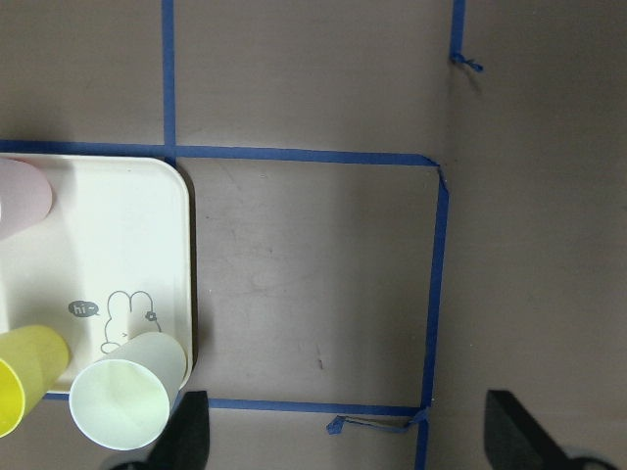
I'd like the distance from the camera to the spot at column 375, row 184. 15.6 in or so.
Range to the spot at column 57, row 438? The spot at column 57, row 438 sits about 17.6 in away.
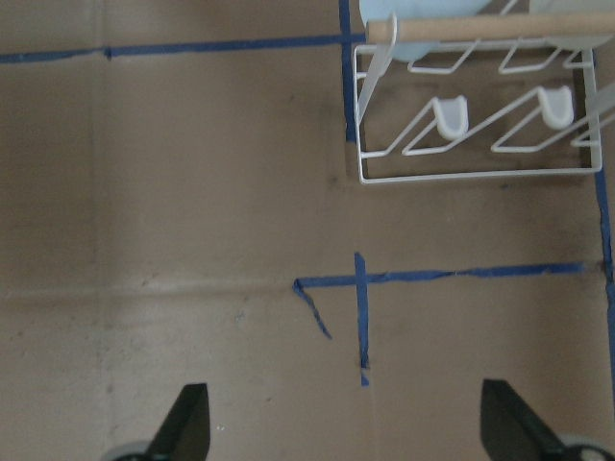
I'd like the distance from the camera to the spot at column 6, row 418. 16.6 in or so.
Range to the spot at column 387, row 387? The spot at column 387, row 387 sits about 16.7 in away.
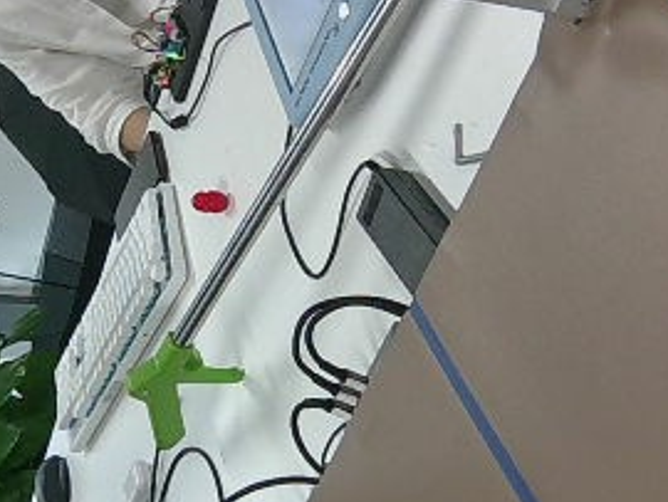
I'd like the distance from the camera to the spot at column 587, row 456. 22.3 in or so.
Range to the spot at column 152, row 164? The spot at column 152, row 164 sits about 52.1 in away.
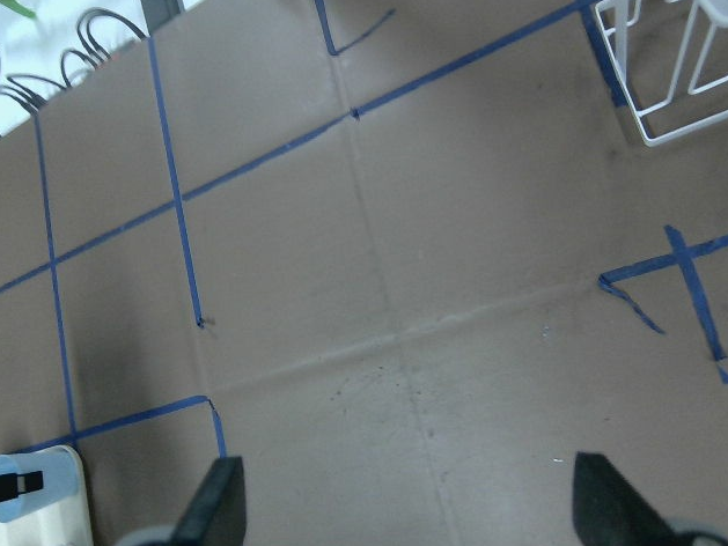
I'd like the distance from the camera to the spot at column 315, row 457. 21.5 in or so.
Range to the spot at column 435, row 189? The spot at column 435, row 189 sits about 20.4 in away.
